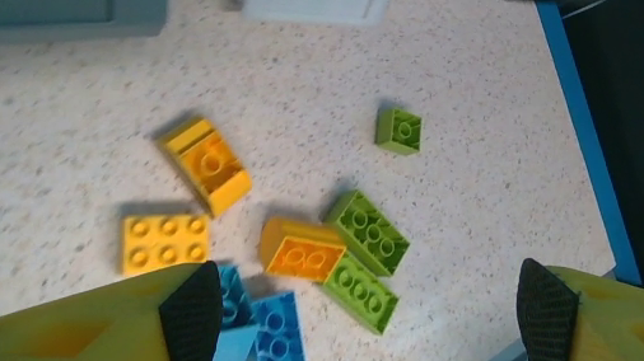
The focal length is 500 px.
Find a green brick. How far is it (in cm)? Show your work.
Location: (368, 233)
Edges: (337, 203), (397, 265)
Span in the image = √((397 − 337)² + (265 − 203)²) = 86 px
Real span ≈ 6.7 cm
Depth = focal length × real span ÷ span in the image = 500 × 6.7 ÷ 86 = 39.0 cm
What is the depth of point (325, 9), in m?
0.381
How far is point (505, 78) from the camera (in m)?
0.553
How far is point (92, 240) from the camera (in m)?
0.280
